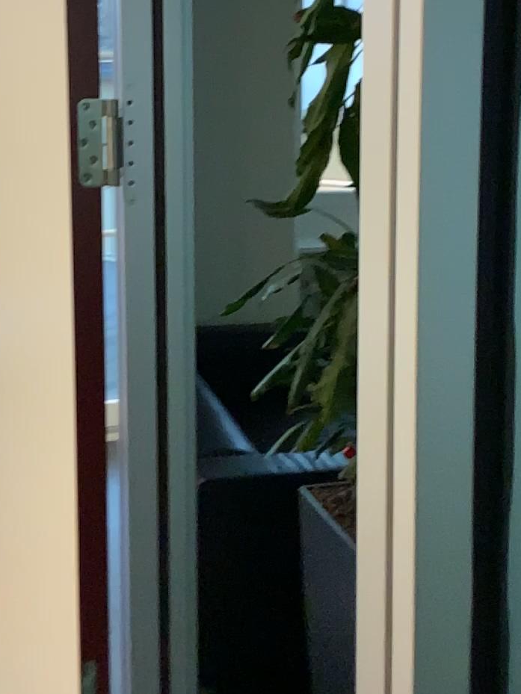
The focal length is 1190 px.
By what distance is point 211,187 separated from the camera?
4772mm

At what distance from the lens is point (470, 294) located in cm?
63

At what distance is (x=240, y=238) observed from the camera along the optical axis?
4777 millimetres

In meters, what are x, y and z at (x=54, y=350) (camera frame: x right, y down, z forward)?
(-0.29, 0.00, 1.69)

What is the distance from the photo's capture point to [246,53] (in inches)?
185

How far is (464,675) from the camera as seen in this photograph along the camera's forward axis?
680 millimetres

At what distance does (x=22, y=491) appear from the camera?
5.96 feet

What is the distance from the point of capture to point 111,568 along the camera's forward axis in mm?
1725

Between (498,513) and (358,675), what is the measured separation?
0.14 meters

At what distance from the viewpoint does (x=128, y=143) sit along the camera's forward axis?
158cm

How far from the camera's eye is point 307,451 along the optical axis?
107 inches

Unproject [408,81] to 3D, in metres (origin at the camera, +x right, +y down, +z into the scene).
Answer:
(0.08, -0.14, 0.62)

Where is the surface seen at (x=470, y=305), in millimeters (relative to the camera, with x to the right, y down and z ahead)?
(112, -22, 636)
